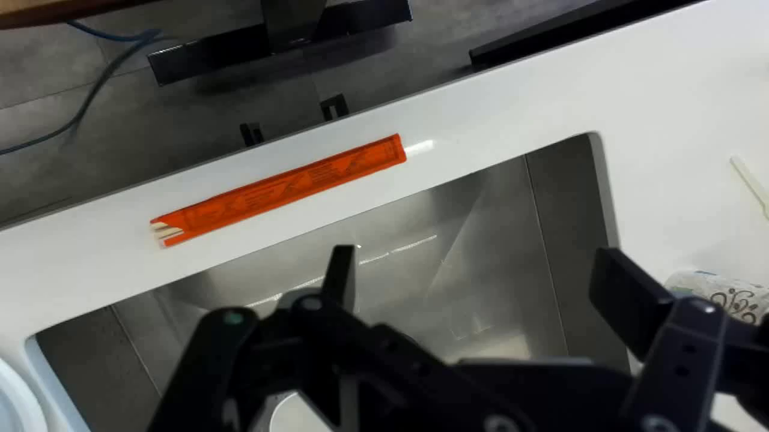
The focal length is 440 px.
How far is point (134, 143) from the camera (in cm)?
112.9
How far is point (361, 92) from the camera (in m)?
1.228
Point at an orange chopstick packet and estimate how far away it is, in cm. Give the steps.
Location: (282, 192)
Endpoints: (154, 235), (402, 146)
Apparent size = √((402 - 154)² + (235 - 146)²) = 263 px
Physical size ≈ 22.2 cm
Distance = focal length · physical size / apparent size = 440 · 22.2 / 263 = 37.1 cm
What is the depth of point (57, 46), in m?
1.046
